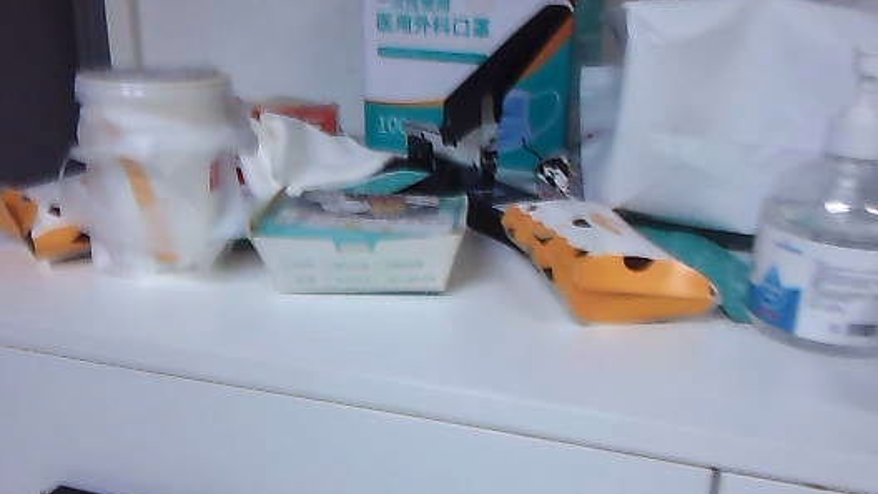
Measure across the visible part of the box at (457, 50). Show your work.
Actual size ~ 25.7 cm
Edges: (364, 49), (599, 53)
Size in the image = sqrt((599 - 364)**2 + (53 - 49)**2) = 235 px
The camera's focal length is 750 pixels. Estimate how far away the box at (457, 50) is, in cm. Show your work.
Distance = focal length * actual size / size in the image = 750 * 25.7 / 235 = 82.0 cm
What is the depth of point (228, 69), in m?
1.056
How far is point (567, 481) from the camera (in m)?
0.358
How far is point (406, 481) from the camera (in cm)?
38.4
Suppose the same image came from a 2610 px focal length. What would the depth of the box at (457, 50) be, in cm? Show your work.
Distance = focal length * actual size / size in the image = 2610 * 25.7 / 235 = 285.4 cm
